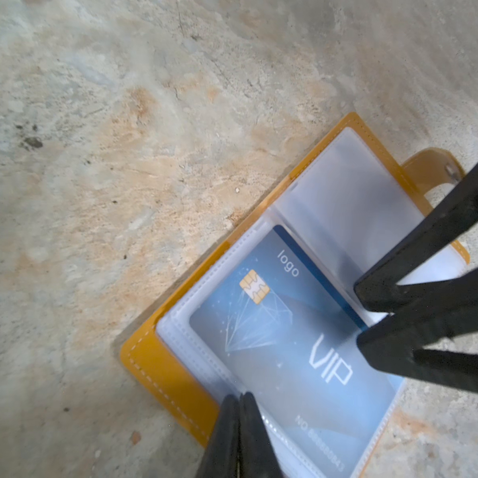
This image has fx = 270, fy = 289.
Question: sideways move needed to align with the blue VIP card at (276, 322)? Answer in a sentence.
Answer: The side offset from the fingertips to the blue VIP card at (276, 322) works out to 1.7 centimetres to the right.

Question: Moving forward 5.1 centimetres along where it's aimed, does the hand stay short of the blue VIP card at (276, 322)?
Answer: Nope.

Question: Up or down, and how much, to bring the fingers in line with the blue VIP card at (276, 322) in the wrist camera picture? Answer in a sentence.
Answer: In the tool frame, the blue VIP card at (276, 322)'s up/down displacement from the approach line is 1.6 centimetres up.

